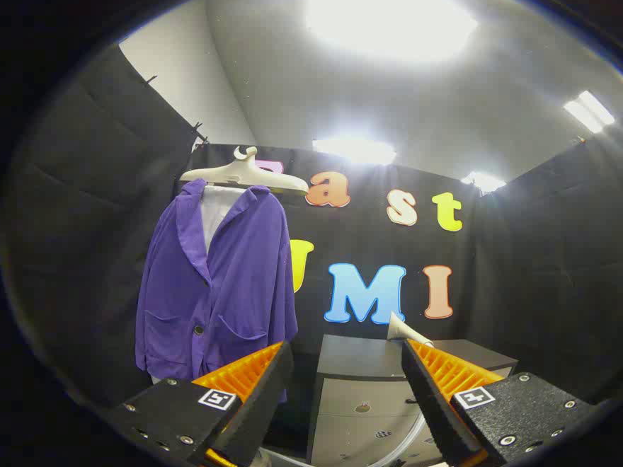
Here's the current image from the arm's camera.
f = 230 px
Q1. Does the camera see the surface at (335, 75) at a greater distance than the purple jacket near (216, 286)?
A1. yes

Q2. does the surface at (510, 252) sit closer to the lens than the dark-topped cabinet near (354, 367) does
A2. no

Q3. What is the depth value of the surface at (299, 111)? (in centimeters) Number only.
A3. 243.9

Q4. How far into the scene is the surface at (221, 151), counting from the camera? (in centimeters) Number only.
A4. 126.7

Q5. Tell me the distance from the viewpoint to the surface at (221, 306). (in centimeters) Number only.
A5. 43.1

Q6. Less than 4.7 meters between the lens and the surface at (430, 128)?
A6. yes

